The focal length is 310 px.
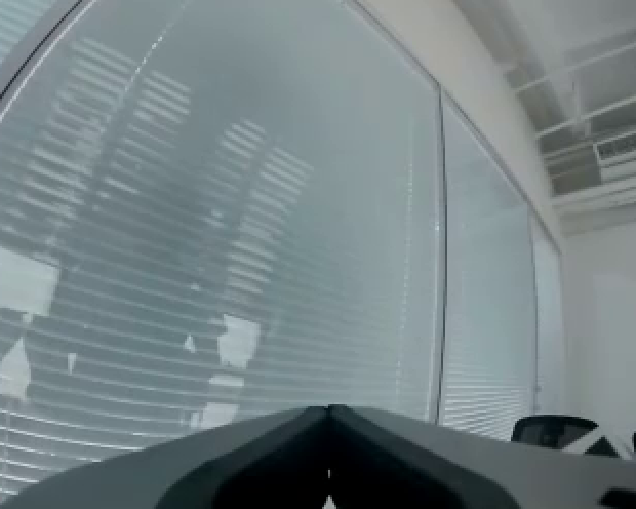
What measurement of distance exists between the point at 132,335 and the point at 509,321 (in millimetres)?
1428

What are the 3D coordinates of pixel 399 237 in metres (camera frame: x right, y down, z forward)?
(0.222, -0.049, 0.830)

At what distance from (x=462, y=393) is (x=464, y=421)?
0.103 metres

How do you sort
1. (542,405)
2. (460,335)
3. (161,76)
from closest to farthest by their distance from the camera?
(161,76)
(460,335)
(542,405)

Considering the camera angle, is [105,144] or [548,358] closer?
[105,144]

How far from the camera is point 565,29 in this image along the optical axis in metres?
1.572

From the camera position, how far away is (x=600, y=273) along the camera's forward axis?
7.517 ft

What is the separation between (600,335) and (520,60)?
8.027 ft

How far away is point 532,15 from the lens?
158.4cm

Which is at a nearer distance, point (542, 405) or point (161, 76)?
point (161, 76)

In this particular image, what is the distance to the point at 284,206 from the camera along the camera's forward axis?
0.617m

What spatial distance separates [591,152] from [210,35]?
3.397 metres

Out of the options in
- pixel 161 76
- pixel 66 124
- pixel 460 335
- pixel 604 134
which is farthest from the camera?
pixel 604 134

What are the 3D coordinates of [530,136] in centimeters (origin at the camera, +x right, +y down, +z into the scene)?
(187.8, -107.3, 233.6)

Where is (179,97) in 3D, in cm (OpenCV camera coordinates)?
(-25.4, -28.9, 51.2)

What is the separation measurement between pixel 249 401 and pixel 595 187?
323.0 cm

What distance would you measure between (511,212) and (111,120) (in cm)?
177.5

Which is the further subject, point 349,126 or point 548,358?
point 548,358

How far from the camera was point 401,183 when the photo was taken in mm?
883

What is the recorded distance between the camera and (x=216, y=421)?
1.493ft

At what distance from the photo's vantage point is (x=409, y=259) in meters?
0.841

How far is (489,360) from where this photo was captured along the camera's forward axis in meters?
1.052

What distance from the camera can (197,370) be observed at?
1.497 ft
